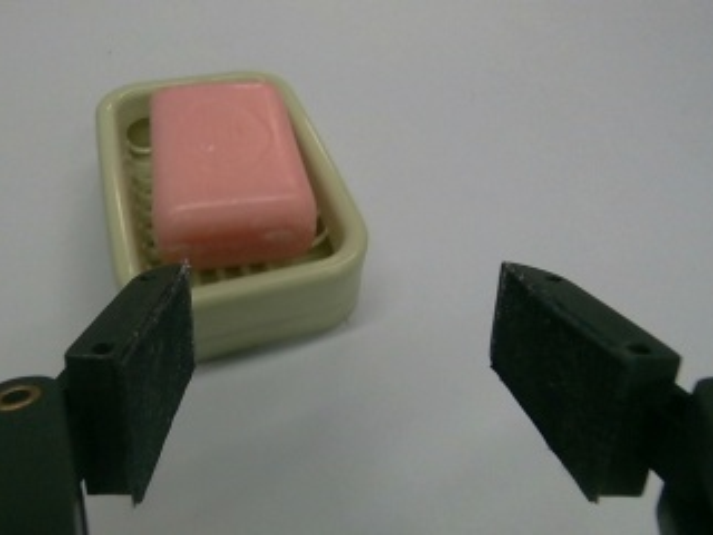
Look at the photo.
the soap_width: 0.05 m.
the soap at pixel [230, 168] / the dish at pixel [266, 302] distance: 0.05 m.
